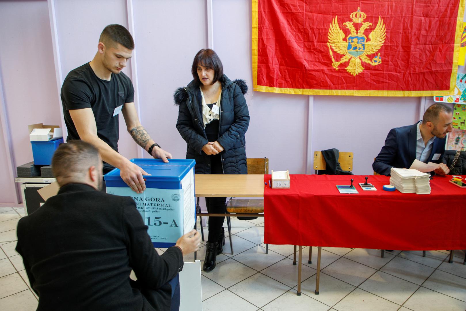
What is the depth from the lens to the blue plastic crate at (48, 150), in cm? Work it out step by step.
Opposite edges: (30, 142), (63, 142)
Actual span across the line of sight ≈ 33.9 cm
Apparent span = 63 - 30 = 33 px
Focal length ≈ 330 px
Depth = focal length * actual span / apparent span = 330 * 33.9 / 33 = 339.0 cm
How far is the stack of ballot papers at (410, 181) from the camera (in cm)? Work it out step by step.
Opposite edges: (389, 180), (429, 182)
Actual span across the line of sight ≈ 25.7 cm
Apparent span = sqrt((429 - 389)^2 + (182 - 180)^2) = 40 px
Depth = focal length * actual span / apparent span = 330 * 25.7 / 40 = 212.0 cm
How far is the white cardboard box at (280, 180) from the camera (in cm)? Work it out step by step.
Opposite edges: (271, 179), (290, 179)
Actual span across the line of sight ≈ 12.8 cm
Apparent span = 290 - 271 = 19 px
Depth = focal length * actual span / apparent span = 330 * 12.8 / 19 = 222.3 cm
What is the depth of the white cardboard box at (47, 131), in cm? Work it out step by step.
Opposite edges: (29, 134), (62, 130)
Actual span across the line of sight ≈ 34.2 cm
Apparent span = sqrt((62 - 29)^2 + (134 - 130)^2) = 33 px
Depth = focal length * actual span / apparent span = 330 * 34.2 / 33 = 342.0 cm
